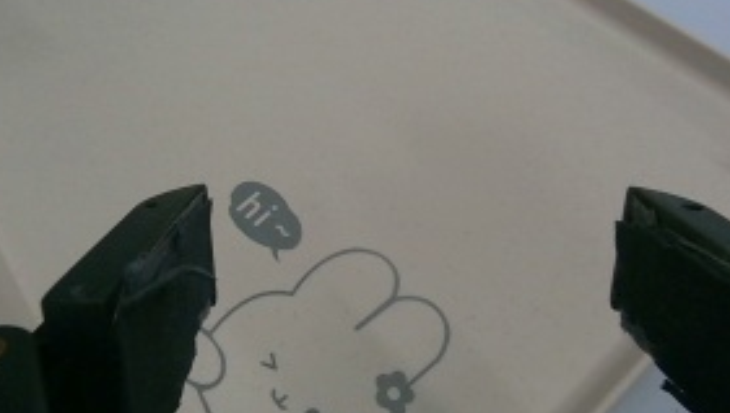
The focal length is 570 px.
i need the depth for the point at 367,323
Answer in cm. Answer in JSON.
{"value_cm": 17.6}

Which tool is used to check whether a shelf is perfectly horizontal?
A spirit level

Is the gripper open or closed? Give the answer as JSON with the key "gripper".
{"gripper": "open"}

Need to know if the point at 71,180 is further from the camera than the point at 328,396. Answer in JSON.
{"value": true}

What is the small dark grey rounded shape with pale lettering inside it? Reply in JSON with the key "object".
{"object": "speech bubble"}

How much distance separates the camera from the point at 3,58 (cm)? Answer in JSON.
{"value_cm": 23.6}

If I'm looking through this camera, how far away is the point at 398,302 (cm)? Answer in JSON.
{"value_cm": 18.0}

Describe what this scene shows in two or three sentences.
A pale beige surface with a raised edge fills most of the view, with a simple grey line drawing of a cartoon character printed on it. Two dark gripper fingers reach in from the left and right sides.

